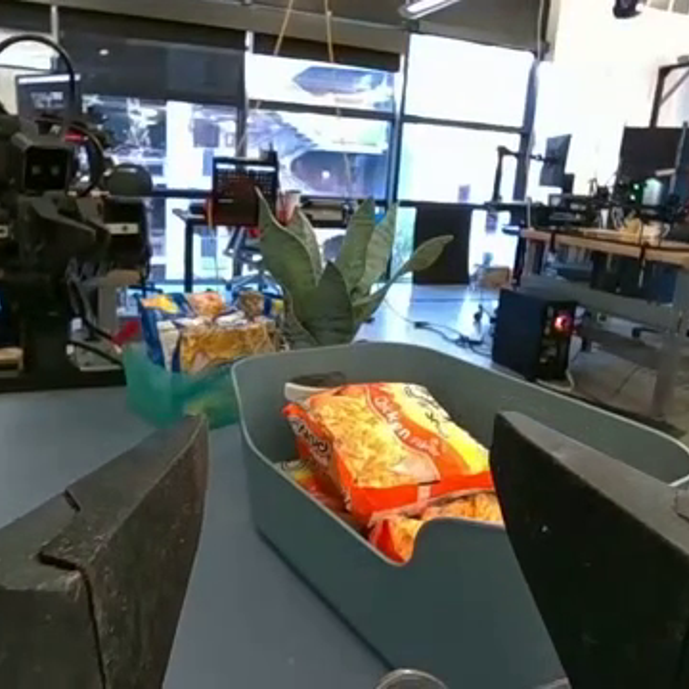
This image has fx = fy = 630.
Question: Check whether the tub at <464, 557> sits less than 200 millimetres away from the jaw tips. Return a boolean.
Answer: true

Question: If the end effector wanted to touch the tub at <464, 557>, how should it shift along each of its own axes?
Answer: right by 54 millimetres, down by 117 millimetres, forward by 114 millimetres

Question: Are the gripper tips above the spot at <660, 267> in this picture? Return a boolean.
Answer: false

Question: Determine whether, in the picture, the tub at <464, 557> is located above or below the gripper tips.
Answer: below

